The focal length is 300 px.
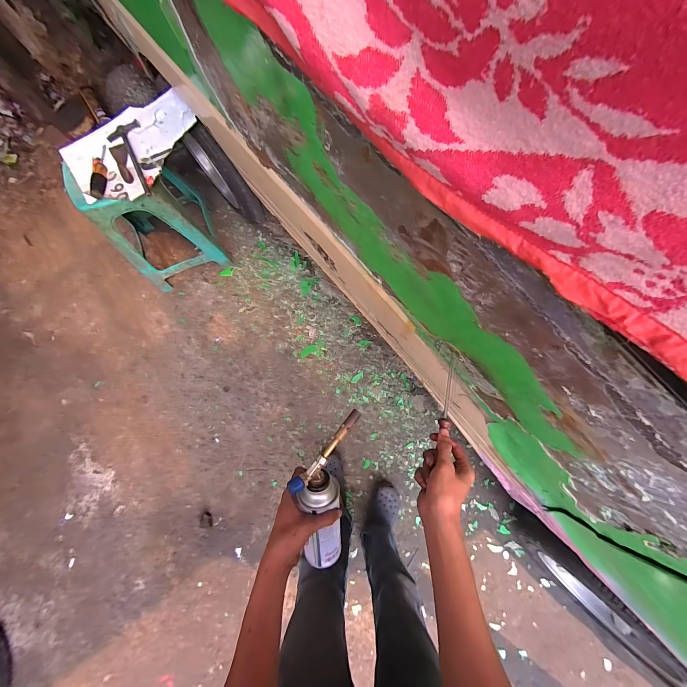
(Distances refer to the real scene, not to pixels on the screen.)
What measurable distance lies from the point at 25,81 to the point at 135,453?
176.5 centimetres

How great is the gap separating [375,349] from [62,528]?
4.475 ft

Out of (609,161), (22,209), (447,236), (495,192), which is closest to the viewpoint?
(609,161)

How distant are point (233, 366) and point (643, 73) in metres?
1.241

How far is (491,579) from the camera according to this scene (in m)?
1.064

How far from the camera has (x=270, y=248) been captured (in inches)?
52.03

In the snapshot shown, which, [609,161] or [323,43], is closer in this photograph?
[609,161]

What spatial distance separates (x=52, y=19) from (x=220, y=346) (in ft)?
5.415

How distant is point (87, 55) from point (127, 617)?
94.85 inches

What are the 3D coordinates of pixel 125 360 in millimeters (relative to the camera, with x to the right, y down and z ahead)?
(-892, 70, 1230)

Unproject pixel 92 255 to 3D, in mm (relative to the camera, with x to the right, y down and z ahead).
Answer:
(-1137, -397, 1361)

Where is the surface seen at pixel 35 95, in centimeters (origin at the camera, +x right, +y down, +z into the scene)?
(-144.7, -116.8, 141.3)

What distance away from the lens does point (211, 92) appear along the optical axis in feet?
2.023

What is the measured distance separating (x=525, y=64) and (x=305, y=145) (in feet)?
1.150

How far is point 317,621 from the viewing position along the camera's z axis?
64.2 cm

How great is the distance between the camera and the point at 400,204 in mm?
364

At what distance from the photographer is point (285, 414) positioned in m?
1.189

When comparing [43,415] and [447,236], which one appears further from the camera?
[43,415]

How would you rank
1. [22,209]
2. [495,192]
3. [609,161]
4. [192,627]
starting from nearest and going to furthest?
1. [609,161]
2. [495,192]
3. [192,627]
4. [22,209]

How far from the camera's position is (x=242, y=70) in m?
0.464

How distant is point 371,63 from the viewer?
10.01 inches

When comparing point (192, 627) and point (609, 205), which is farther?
point (192, 627)

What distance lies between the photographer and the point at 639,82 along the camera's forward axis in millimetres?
145
